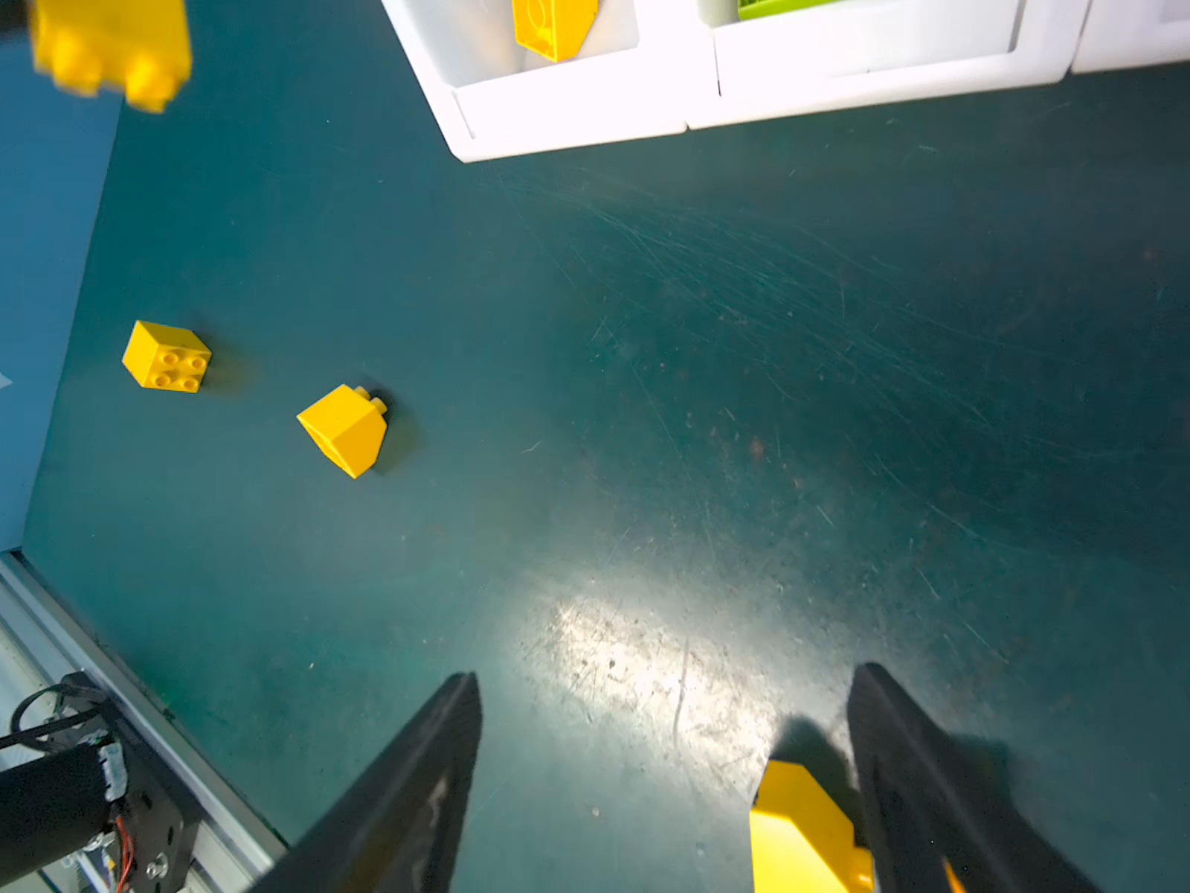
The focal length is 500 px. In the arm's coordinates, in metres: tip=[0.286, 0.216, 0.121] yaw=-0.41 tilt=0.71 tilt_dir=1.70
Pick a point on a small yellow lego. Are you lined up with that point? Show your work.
Small yellow lego: at (163, 358)
Where the gripper would land if it went straight down: (769, 608)
Offset right in the image ≈ -0.403 m
Offset up in the image ≈ 0.126 m
Image right, in the arm's axes = (cos(yaw), sin(yaw)) = (cos(-0.41), sin(-0.41)) = (0.917, -0.399)
Image up, in the arm's axes = (-sin(yaw), cos(yaw)) = (0.399, 0.917)
Move = offset right × image right + offset up × image up = -0.403 × (0.917, -0.399) + 0.126 × (0.399, 0.917) = (-0.319, 0.276) m
Target = tip + move = (0.286, 0.216) + (-0.319, 0.276) = (-0.033, 0.492) m
Length of the move = √((-0.319)² + 0.276²) = 0.422 m
Lined up (within 0.02 m)? 0.422 ≥ 0.02, so no
